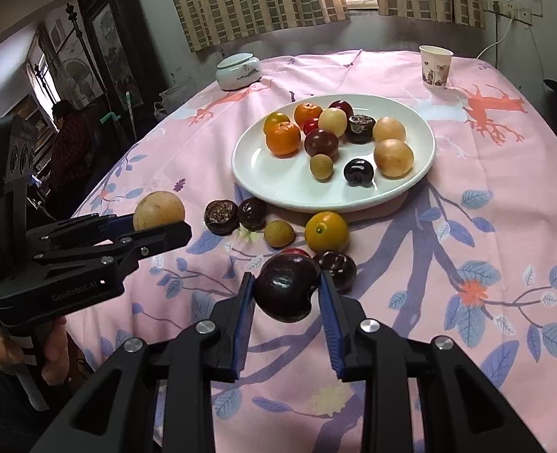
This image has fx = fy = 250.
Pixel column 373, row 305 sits 178 mm from the camera.
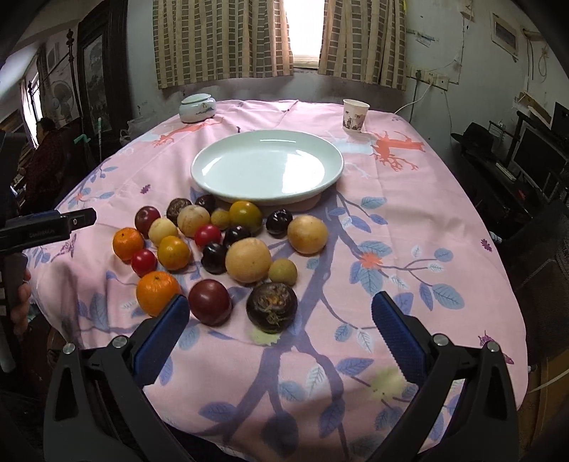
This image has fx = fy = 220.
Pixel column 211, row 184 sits 331 mm from the camera.
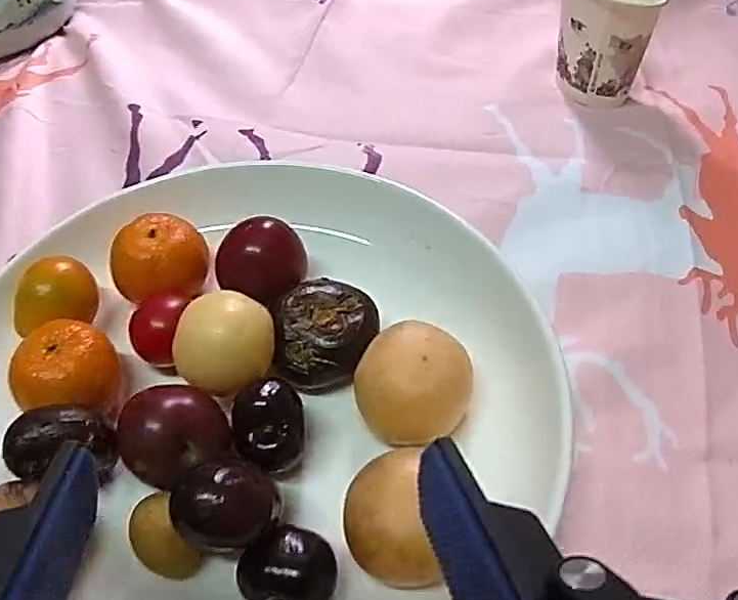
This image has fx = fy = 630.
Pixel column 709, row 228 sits 297 mm from the camera.
